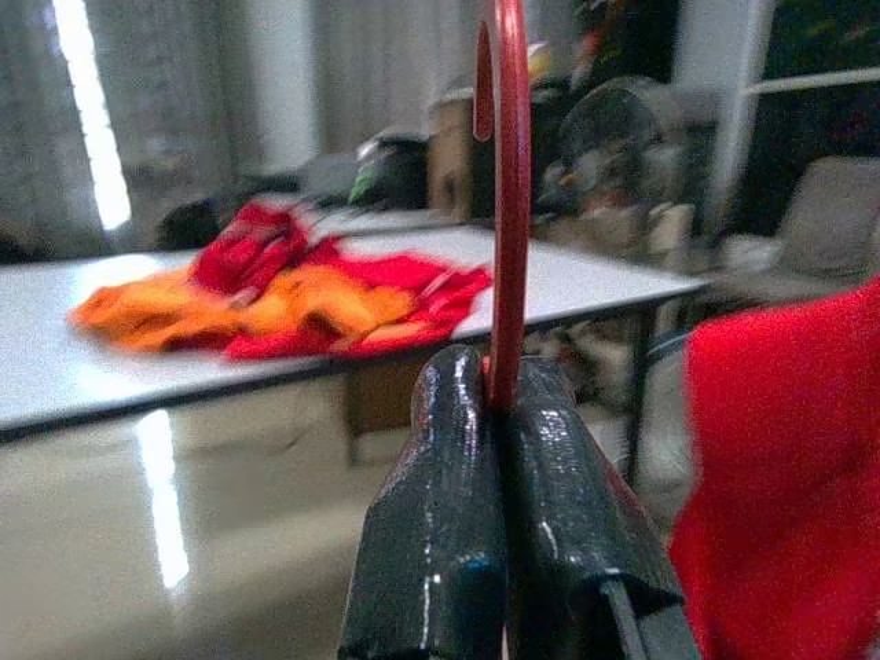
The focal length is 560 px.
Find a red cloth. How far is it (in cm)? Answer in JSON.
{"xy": [264, 239], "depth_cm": 67.4}
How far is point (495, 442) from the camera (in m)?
0.075
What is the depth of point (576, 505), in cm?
6.2
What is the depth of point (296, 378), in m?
0.545
